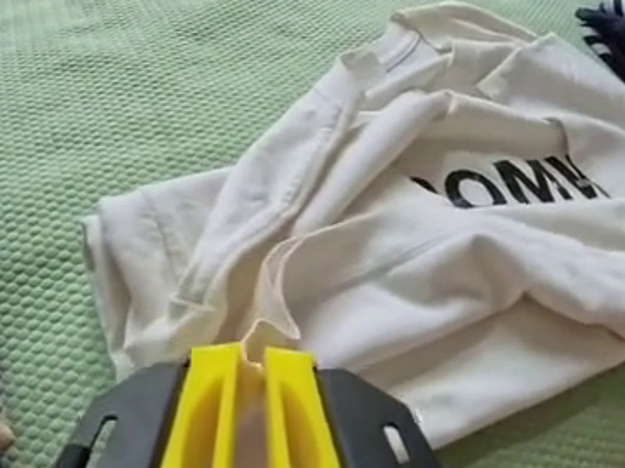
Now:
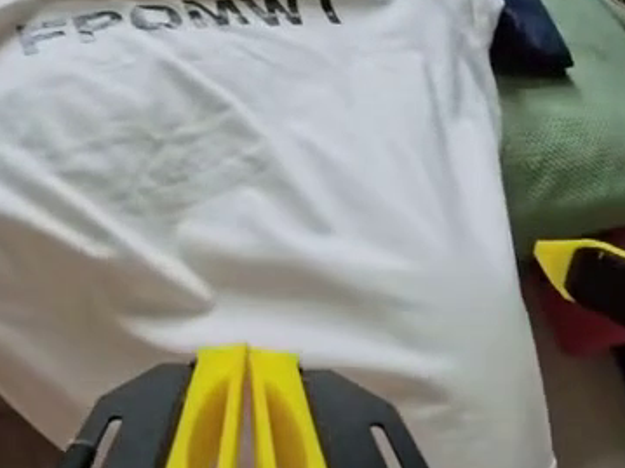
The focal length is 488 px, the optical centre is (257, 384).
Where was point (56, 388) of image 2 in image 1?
out of view
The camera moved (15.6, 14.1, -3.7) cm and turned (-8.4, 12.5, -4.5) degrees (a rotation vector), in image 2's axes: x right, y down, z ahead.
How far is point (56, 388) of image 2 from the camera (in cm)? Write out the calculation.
In image 1: out of view, so can't triangulate
Depth by eye ≈ 26.5 cm
